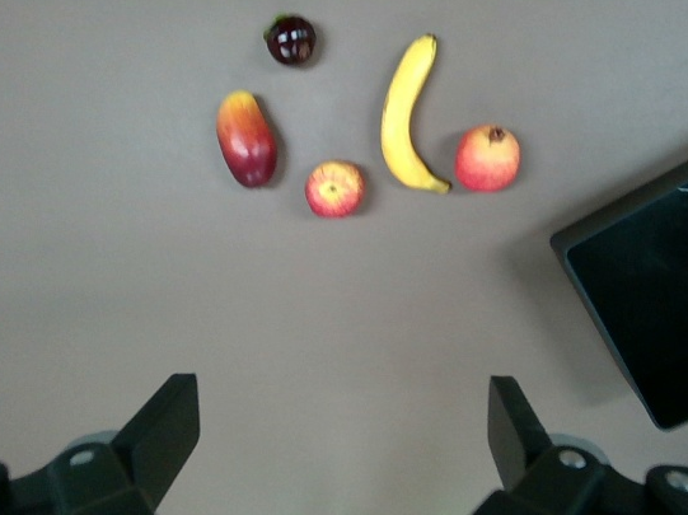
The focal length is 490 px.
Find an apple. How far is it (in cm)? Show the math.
Pixel: (487, 158)
Edge pixels: (487, 123), (487, 191)
Size in pixels = 191 − 123 = 68 px
Physical size ≈ 7.7 cm
Depth = focal length × physical size ÷ size in pixels = 490 × 7.7 ÷ 68 = 55.5 cm
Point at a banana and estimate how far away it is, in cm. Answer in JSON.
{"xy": [402, 159], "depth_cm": 59.9}
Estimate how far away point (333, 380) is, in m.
0.69
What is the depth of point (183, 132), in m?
0.66
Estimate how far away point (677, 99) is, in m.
0.59
